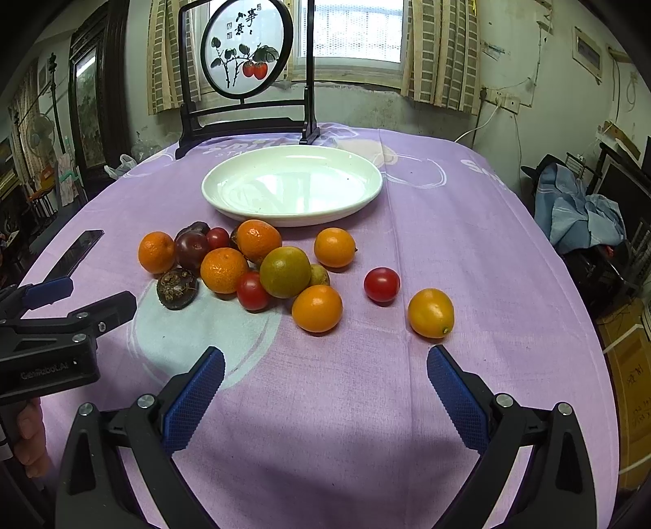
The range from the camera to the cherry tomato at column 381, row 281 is 20.2 cm.
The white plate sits 35.3 cm from the camera.
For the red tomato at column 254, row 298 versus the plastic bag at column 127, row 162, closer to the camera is the red tomato.
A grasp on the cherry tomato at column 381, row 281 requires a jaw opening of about 3.1 cm.
